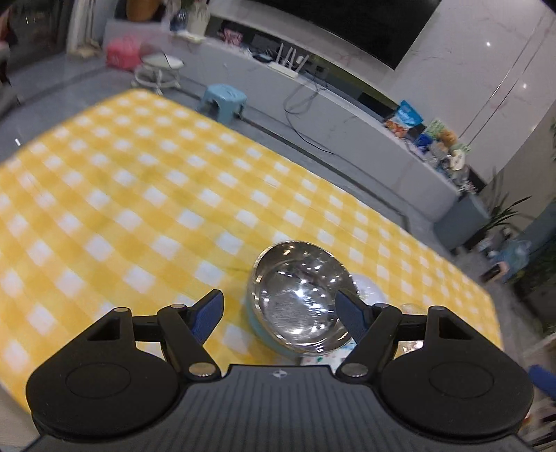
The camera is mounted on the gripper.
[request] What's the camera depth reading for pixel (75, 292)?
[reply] 0.22 m.
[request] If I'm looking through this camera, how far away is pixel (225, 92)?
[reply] 1.29 m.
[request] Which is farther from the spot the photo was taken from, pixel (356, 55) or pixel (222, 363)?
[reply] Pixel (356, 55).
